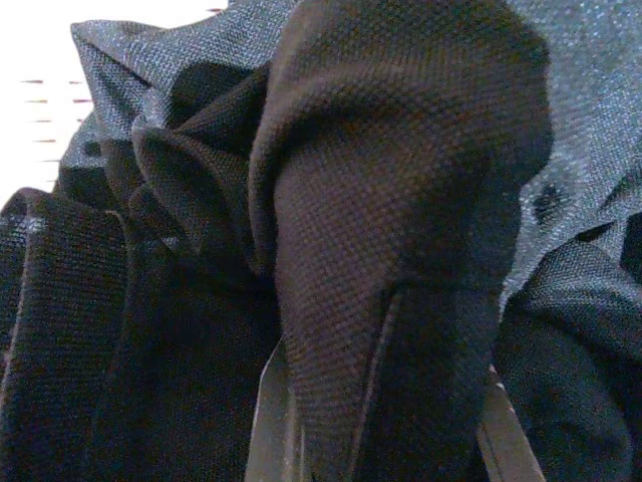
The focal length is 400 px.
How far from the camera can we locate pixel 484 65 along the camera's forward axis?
1.83 inches

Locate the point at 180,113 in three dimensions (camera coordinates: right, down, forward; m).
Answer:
(-0.032, -0.030, 0.091)

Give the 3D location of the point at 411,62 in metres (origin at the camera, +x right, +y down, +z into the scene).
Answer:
(0.011, -0.022, 0.047)

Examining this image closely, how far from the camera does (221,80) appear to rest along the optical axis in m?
0.090

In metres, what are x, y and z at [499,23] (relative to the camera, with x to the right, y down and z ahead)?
(0.022, -0.026, 0.047)

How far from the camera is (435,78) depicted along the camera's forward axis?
1.81 inches

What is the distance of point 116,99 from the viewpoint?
0.317ft

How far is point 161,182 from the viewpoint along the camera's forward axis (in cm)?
8.4

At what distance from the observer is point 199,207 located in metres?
0.084

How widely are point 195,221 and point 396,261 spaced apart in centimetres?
5.0

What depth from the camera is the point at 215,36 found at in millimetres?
88

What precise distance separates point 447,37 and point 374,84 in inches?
0.40

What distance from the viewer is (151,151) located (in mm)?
83

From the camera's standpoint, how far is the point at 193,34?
0.088 m

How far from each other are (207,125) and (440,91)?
0.176ft
